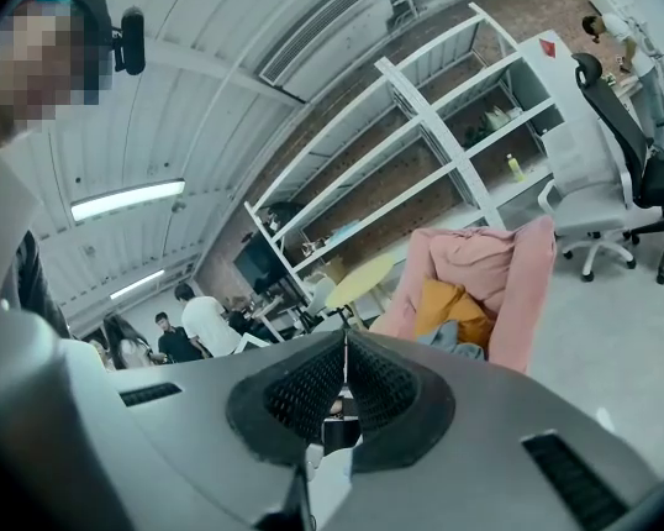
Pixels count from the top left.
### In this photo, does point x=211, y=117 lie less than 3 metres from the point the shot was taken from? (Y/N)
Y

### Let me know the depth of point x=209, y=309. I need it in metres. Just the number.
2.25

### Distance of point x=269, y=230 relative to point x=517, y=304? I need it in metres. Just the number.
2.38

